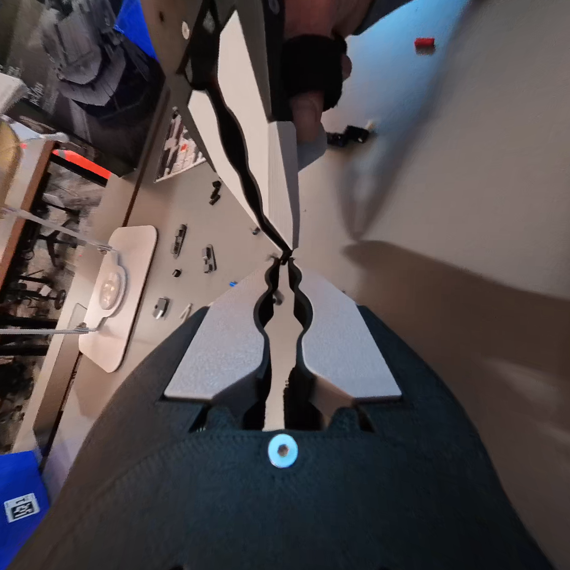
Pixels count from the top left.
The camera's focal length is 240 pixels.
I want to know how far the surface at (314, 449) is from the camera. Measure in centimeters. 4.9 cm
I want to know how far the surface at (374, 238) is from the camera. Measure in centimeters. 18.2 cm
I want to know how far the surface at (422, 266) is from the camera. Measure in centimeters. 16.0 cm
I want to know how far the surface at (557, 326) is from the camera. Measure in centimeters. 12.1 cm
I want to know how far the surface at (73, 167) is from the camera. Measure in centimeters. 155.3 cm
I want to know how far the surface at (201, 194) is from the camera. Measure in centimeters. 32.5 cm
